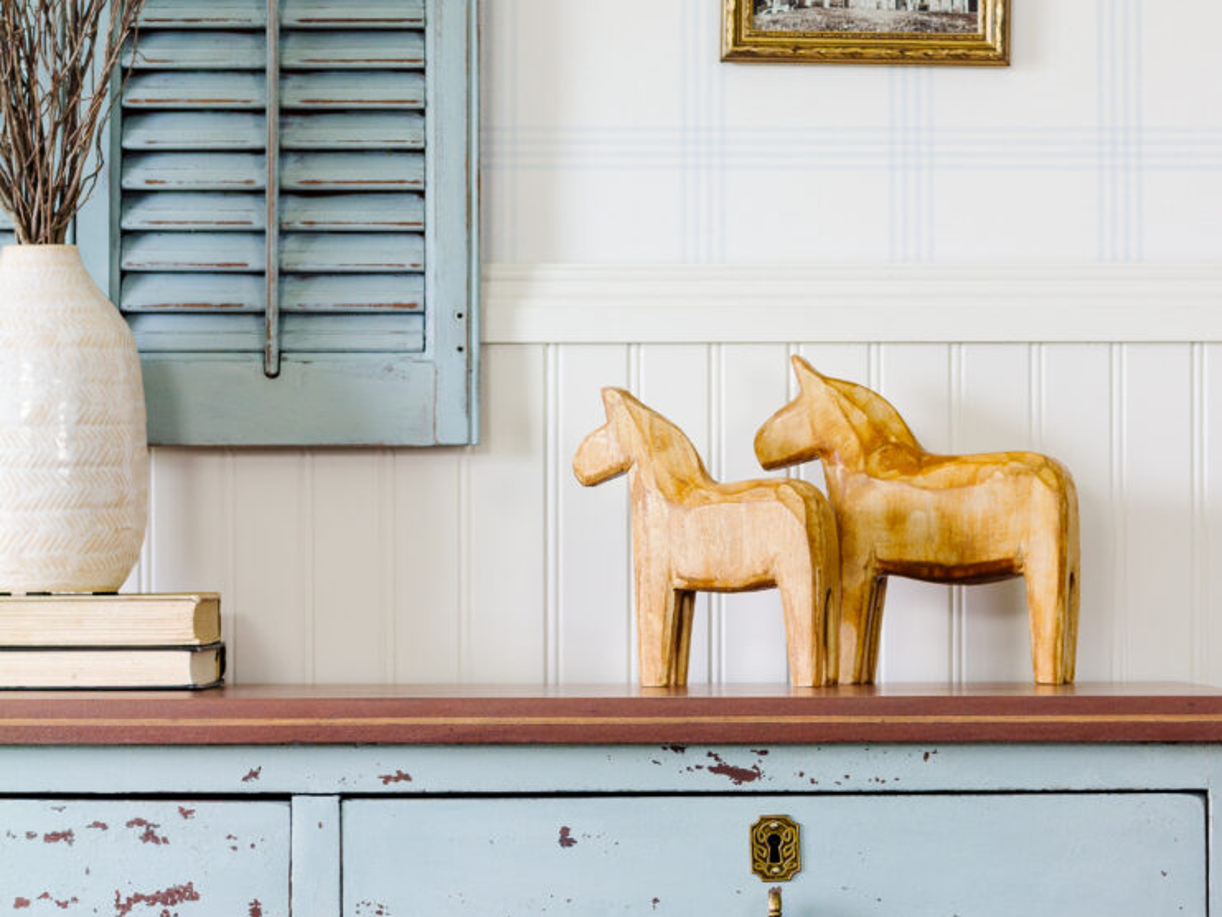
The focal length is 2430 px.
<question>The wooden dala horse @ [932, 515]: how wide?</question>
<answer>About 0.14 m.</answer>
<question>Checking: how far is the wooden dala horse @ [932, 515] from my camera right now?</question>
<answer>About 1.34 m.</answer>
